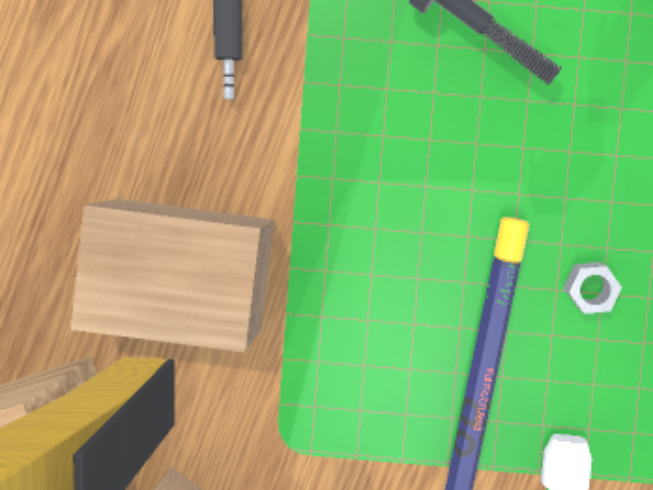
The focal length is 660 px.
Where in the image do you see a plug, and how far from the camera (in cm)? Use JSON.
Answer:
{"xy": [565, 475], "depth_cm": 23.7}

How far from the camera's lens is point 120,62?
240 millimetres

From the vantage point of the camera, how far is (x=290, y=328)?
0.248 meters

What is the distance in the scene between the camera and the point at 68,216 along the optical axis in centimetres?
25.1

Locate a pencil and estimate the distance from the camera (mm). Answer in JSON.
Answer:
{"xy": [476, 406], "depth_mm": 235}

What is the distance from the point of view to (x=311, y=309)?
246mm

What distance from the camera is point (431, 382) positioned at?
0.805 feet

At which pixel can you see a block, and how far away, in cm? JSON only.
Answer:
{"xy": [171, 273], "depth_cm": 22.4}

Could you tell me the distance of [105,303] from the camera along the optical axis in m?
0.227

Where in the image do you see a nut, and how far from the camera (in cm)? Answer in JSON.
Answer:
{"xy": [603, 298], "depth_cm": 22.9}

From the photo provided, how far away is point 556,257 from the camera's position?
0.766ft

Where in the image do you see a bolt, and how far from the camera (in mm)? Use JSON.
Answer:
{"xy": [478, 19], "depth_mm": 211}
